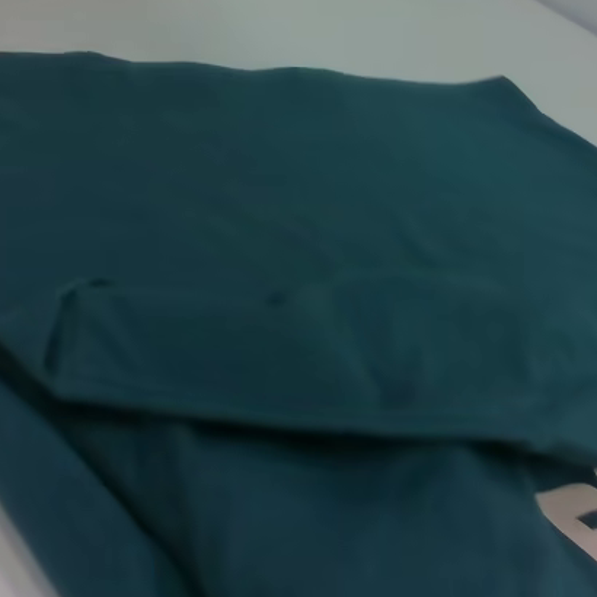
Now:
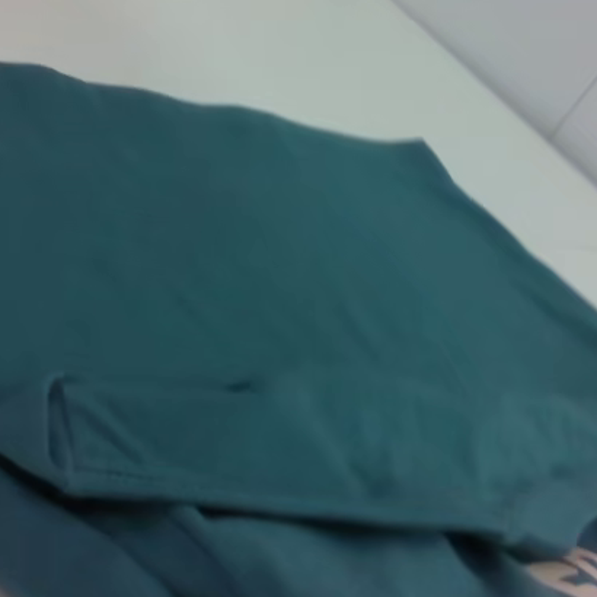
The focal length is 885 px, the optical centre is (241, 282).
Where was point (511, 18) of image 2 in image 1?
out of view
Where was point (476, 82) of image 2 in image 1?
out of view
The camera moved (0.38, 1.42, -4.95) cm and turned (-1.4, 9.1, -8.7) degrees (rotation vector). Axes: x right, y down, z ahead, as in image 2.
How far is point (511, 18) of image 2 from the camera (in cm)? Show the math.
Same point in image 1: out of view, so can't triangulate
Estimated depth ≈ 103.9 cm
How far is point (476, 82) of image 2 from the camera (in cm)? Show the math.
Same point in image 1: out of view, so can't triangulate
Estimated depth ≈ 103.9 cm
